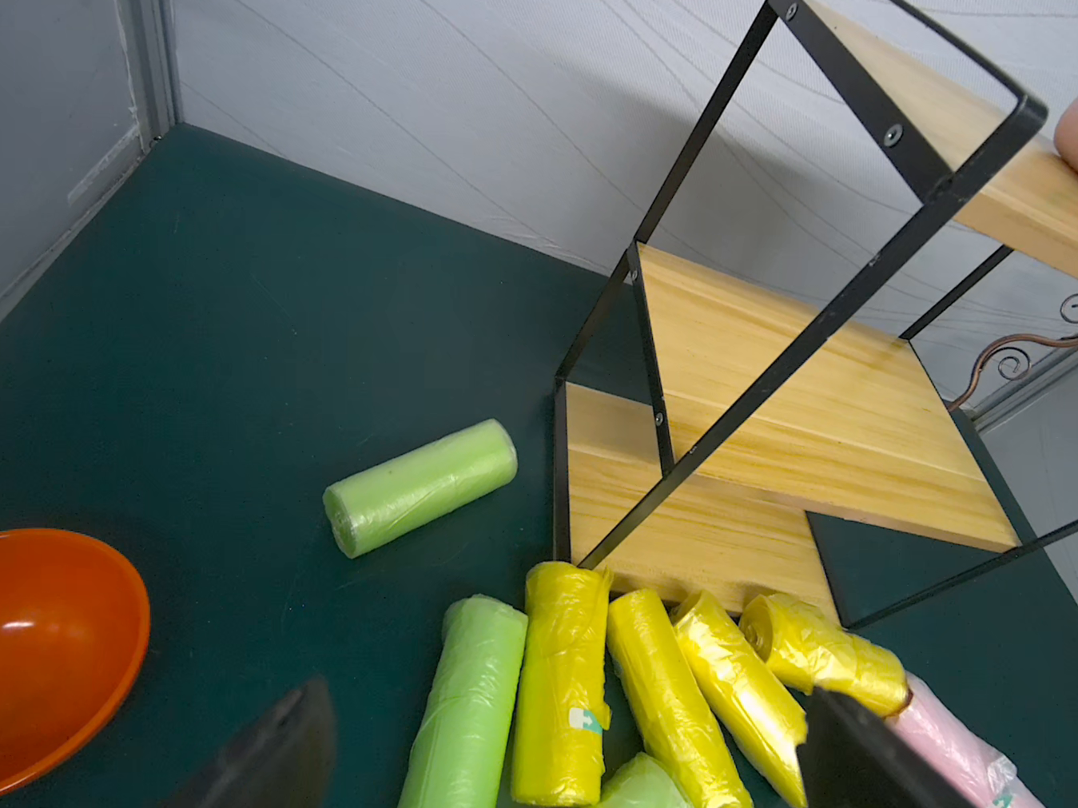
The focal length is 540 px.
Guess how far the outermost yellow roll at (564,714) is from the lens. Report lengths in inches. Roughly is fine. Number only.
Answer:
13
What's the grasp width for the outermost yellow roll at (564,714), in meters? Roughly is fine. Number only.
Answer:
0.05
